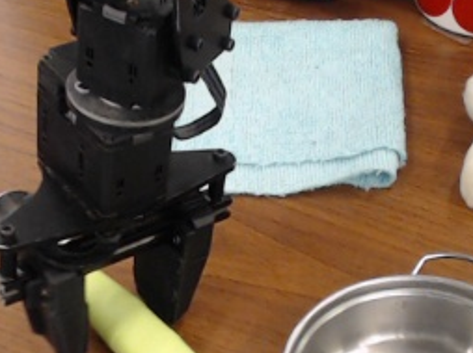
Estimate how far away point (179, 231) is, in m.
0.426
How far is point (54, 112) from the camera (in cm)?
39.5
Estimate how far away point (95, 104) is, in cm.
36.8
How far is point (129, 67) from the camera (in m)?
0.359
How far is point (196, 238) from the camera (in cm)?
42.7
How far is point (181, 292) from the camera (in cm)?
44.3
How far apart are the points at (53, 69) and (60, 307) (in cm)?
8.3
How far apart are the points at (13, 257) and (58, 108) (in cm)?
5.4
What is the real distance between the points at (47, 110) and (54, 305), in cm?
6.9
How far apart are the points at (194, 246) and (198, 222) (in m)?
0.010
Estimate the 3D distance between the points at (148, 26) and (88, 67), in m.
0.031
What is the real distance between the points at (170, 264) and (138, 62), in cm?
10.7
